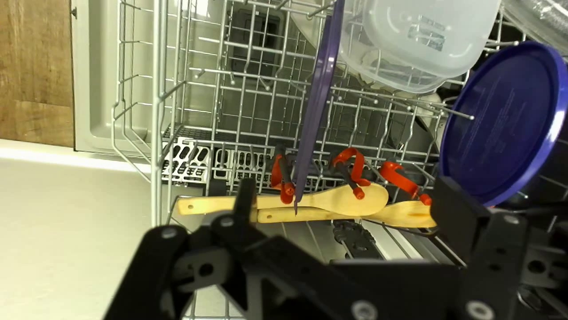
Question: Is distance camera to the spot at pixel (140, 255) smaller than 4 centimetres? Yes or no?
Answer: no

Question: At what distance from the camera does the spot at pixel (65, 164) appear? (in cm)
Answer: Roughly 81.8 centimetres.

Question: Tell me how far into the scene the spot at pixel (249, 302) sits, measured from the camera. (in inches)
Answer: That's 4.0 inches.

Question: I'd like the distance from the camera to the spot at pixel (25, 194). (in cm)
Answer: Looks like 68.7 centimetres.

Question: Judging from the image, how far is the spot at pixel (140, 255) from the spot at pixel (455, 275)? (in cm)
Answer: It comes to 9.2 centimetres.

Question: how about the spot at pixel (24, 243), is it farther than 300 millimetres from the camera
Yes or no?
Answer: yes

